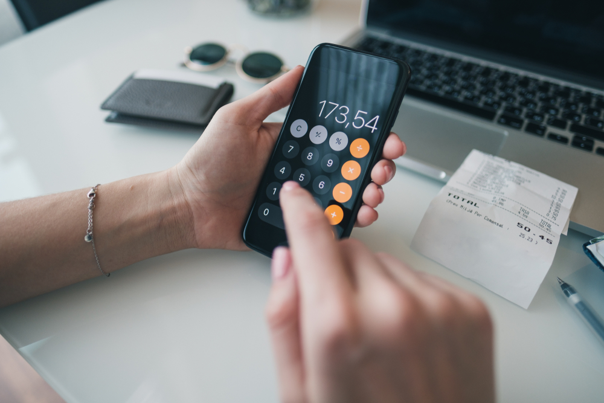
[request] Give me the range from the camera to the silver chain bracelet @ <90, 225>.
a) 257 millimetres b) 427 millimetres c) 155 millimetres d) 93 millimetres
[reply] a
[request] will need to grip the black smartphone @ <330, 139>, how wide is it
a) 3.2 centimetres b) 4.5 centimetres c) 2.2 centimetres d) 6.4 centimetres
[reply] d
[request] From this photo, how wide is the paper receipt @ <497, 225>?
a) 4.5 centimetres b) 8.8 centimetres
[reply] b
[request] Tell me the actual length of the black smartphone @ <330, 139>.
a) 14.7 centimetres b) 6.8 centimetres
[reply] a
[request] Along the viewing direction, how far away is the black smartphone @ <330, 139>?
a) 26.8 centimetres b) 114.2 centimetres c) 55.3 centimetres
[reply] a
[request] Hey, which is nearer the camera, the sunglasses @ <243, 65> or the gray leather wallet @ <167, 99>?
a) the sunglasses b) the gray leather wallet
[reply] b
